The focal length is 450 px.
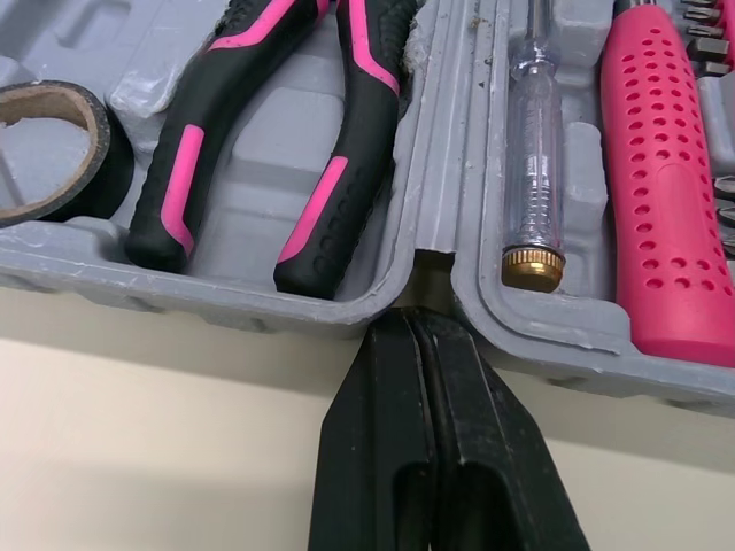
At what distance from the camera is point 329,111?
114 millimetres

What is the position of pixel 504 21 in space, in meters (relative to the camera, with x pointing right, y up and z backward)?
(0.033, 0.064, -0.112)

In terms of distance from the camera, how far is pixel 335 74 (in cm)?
12.4

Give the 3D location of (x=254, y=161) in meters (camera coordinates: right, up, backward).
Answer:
(-0.028, 0.028, -0.109)

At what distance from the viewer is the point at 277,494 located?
8.7 centimetres

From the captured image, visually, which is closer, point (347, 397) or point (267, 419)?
point (347, 397)

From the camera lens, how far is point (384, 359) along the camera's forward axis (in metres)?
0.074

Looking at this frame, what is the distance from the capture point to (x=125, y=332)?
0.098 metres

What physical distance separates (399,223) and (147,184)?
5.3cm

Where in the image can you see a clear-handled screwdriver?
(531, 138)

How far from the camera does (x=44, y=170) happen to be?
10.1cm

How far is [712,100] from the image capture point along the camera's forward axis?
0.116 metres

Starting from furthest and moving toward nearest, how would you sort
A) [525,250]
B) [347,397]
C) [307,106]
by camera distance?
[307,106], [525,250], [347,397]

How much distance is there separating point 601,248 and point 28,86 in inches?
5.53

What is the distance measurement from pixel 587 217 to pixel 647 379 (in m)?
0.042

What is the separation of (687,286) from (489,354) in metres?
0.042

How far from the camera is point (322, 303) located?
3.09 inches

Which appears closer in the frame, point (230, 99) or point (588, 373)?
point (588, 373)
